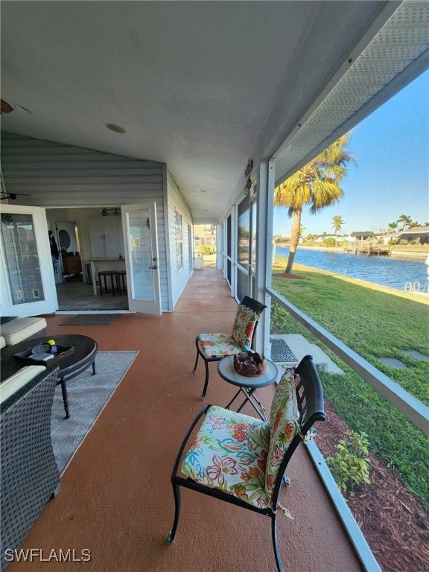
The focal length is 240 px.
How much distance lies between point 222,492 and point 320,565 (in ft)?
1.98

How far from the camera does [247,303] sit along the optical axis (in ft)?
7.72

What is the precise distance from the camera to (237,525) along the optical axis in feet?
4.08

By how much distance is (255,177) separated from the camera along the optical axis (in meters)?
2.81

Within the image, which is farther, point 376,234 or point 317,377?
point 376,234

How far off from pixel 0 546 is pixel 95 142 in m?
4.71

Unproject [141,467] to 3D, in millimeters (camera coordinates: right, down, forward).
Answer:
(-483, 1195, 1551)

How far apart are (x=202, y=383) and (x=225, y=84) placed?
2.68 m

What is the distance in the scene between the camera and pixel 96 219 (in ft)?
21.5

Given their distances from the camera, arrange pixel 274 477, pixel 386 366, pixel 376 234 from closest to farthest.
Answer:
pixel 274 477 → pixel 376 234 → pixel 386 366

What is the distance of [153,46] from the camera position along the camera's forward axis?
1.61 meters

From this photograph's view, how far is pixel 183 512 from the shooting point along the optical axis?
4.28 ft

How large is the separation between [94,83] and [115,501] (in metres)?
3.39

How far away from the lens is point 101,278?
266 inches

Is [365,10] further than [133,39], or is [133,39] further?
[133,39]

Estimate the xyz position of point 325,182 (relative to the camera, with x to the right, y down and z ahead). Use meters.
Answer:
(1.11, -1.04, 2.37)

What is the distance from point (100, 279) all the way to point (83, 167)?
2892 millimetres

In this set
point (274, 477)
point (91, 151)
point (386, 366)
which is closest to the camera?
point (274, 477)

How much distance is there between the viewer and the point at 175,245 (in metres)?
5.72

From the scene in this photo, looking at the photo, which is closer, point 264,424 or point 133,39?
point 264,424

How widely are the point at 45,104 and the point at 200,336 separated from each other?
3.46 m

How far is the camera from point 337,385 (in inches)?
96.8

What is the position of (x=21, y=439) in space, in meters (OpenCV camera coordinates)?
(-0.92, 0.73, 1.12)
